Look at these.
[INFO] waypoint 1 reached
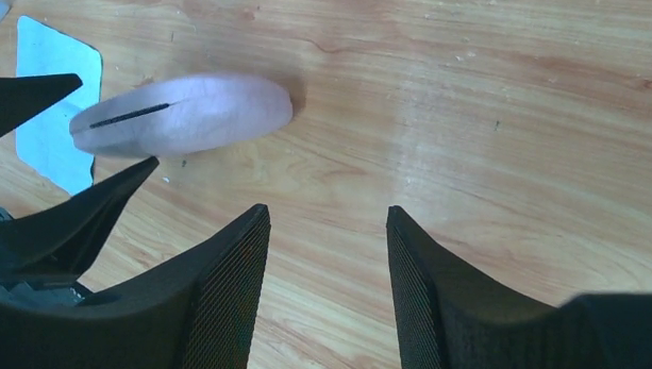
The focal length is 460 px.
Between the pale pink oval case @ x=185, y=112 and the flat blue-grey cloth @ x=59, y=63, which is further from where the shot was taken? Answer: the flat blue-grey cloth
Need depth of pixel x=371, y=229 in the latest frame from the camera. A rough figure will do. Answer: 25 cm
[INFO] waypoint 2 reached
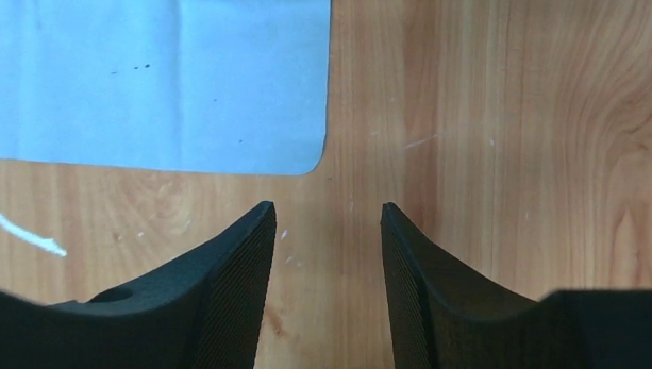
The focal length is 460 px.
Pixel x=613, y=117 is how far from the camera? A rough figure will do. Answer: 18 cm
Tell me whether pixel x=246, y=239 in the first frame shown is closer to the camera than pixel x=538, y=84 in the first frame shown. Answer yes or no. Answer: yes
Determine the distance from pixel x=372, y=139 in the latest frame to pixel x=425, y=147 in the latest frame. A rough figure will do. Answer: 2 cm
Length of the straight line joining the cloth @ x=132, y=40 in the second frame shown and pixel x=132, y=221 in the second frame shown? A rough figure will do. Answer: 7 cm
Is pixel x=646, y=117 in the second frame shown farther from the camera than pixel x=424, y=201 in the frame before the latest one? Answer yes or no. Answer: no
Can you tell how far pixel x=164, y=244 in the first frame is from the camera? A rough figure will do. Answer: 36 cm
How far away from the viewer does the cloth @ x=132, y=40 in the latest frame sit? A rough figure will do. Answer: 17 cm
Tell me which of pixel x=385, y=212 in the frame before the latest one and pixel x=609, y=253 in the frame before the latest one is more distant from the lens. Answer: pixel x=385, y=212 in the frame before the latest one
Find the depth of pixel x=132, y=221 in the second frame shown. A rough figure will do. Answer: 18 cm
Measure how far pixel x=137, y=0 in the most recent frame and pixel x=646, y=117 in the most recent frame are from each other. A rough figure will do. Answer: 21 cm
